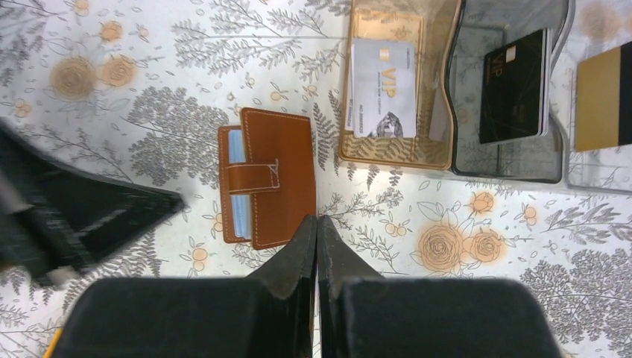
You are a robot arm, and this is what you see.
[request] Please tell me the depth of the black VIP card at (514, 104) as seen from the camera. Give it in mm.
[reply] 263
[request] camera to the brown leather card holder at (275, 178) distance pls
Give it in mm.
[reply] 239
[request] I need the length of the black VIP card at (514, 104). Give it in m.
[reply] 0.085
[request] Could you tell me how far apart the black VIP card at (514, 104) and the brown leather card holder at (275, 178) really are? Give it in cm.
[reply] 20.4
